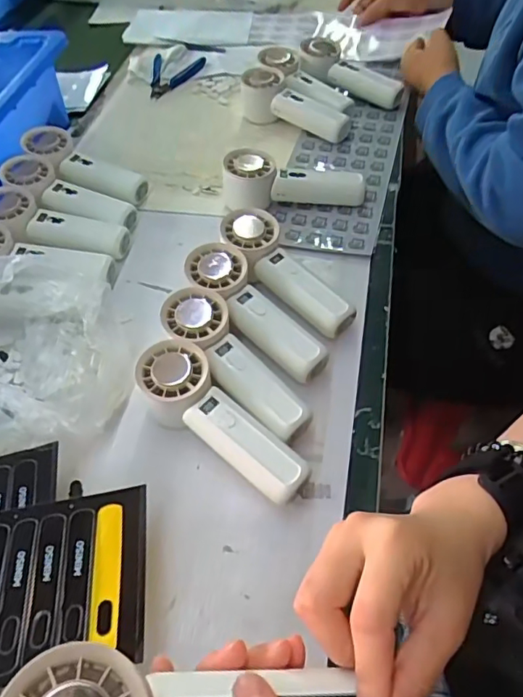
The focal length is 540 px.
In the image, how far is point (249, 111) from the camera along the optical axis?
0.757 metres

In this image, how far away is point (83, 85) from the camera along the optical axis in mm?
839

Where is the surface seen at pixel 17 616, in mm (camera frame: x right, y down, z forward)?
(-149, 164, 328)

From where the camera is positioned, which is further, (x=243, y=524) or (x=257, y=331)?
(x=257, y=331)

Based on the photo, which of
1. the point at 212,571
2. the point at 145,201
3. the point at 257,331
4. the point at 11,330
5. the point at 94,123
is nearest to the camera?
the point at 212,571

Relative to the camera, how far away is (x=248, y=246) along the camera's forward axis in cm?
51.0

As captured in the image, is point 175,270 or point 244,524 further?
point 175,270

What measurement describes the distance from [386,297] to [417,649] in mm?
350

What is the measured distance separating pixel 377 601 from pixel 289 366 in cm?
24.6

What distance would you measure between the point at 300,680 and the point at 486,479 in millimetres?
155

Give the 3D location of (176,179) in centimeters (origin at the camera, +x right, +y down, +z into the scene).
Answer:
(-10.8, -21.5, 67.8)

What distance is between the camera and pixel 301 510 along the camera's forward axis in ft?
1.303

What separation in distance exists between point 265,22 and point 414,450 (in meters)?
0.940

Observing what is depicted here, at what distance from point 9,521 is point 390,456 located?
0.997m

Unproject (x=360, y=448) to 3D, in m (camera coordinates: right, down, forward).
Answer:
(0.079, 0.080, 0.428)

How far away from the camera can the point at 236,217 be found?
530 mm

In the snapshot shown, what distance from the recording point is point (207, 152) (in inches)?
29.26

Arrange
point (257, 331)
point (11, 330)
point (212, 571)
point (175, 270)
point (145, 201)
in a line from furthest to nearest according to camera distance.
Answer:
point (145, 201) > point (175, 270) > point (11, 330) > point (257, 331) > point (212, 571)

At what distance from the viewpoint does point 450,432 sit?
112.3 cm

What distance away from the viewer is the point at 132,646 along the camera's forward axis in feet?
1.005

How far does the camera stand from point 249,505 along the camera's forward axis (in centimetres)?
40.1

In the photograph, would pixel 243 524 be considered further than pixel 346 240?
No

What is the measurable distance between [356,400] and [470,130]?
1.289 ft
